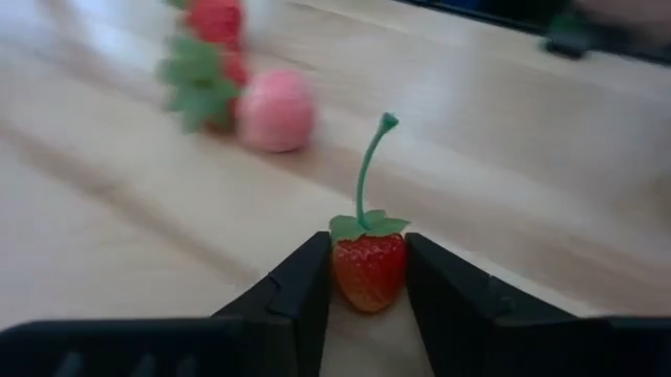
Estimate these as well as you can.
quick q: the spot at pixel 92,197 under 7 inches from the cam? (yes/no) Yes.
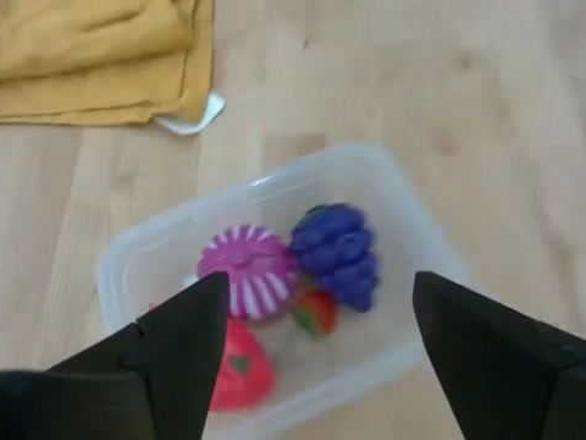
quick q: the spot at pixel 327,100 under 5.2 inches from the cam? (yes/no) No.
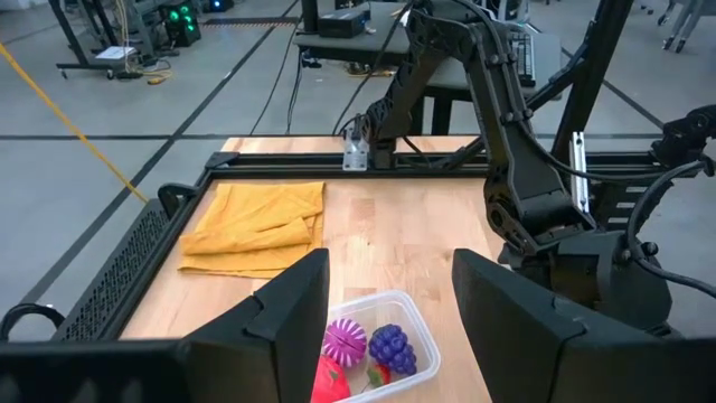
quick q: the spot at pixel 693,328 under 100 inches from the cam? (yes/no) Yes.
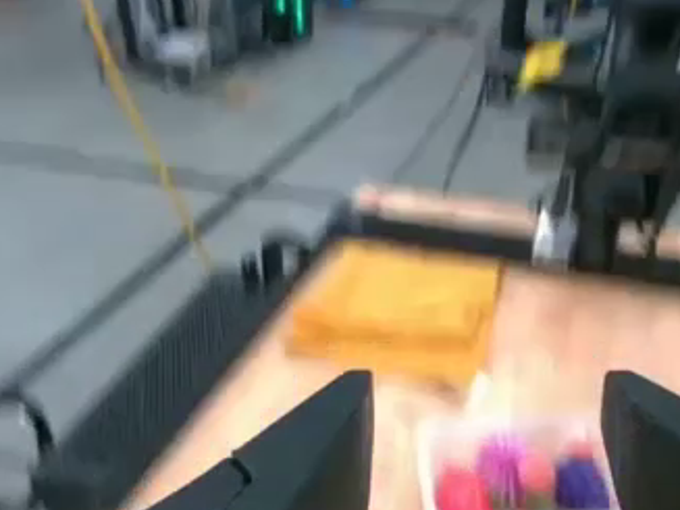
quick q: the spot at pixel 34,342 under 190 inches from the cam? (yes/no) Yes.
